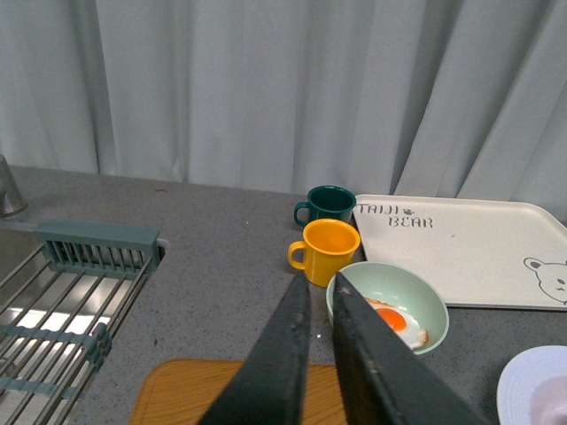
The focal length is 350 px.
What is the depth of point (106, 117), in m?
0.672
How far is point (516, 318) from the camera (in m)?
0.465
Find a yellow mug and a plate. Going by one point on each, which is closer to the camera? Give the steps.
Yellow mug: at (330, 243), depth ≈ 50.7 cm
Plate: at (532, 384), depth ≈ 35.6 cm
Comparison: 35.6 < 50.7
Closer to the camera: plate
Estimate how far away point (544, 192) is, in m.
0.661
